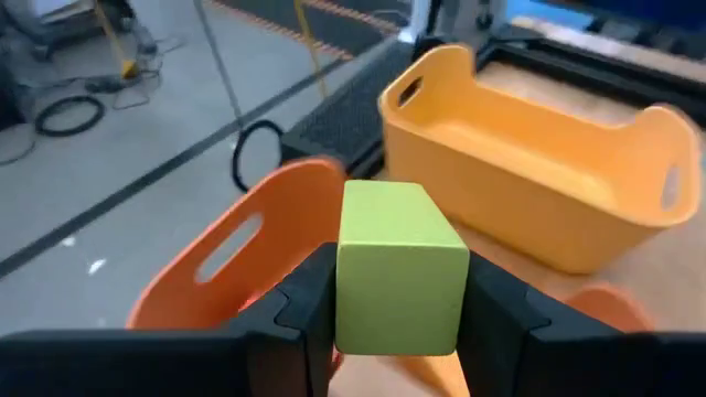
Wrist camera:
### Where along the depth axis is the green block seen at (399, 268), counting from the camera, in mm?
It's about 81 millimeters away.

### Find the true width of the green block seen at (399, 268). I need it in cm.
Around 3.0 centimeters across.

